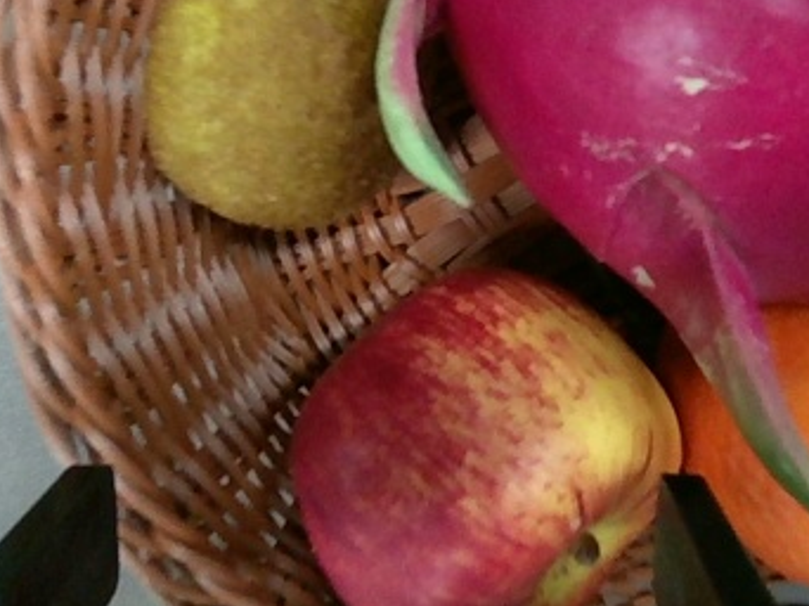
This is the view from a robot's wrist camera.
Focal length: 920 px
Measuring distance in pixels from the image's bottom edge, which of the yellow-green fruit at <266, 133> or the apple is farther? the yellow-green fruit
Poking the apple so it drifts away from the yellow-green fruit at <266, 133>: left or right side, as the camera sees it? left
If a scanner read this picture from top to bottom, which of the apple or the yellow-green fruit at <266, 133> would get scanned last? the apple
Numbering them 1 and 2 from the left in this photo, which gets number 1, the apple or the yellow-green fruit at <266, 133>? the yellow-green fruit
